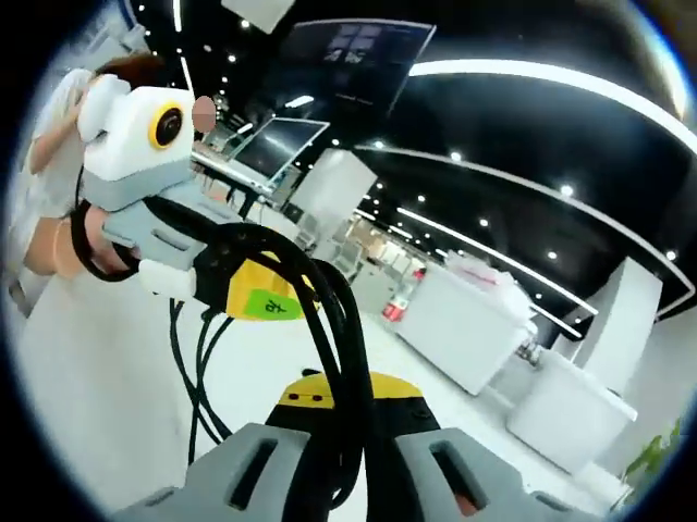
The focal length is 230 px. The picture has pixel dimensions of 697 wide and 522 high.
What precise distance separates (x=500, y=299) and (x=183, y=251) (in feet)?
2.23

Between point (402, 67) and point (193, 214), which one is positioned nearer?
point (193, 214)

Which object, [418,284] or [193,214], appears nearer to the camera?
[193,214]

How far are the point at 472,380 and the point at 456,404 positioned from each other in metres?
0.13

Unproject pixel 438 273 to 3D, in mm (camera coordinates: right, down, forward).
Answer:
(249, 36, 700)

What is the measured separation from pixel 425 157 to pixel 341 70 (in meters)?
3.11

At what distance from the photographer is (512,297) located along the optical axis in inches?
21.32

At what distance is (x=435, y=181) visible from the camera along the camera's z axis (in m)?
3.89

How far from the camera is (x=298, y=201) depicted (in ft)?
14.49

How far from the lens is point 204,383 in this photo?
16.3 centimetres

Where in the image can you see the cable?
(332, 326)

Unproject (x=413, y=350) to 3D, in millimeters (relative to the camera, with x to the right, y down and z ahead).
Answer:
(170, 281, 679)

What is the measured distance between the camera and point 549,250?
3019mm

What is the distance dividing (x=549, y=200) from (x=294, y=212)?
14.413 feet

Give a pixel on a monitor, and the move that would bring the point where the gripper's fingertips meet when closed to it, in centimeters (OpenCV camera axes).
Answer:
(278, 147), offset (-24.5, -38.7, 44.7)

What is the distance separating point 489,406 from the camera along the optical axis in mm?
518

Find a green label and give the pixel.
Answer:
(268,306)

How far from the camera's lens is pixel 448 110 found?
2179 millimetres

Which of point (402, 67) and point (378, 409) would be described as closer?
point (378, 409)

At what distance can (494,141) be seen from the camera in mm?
2123
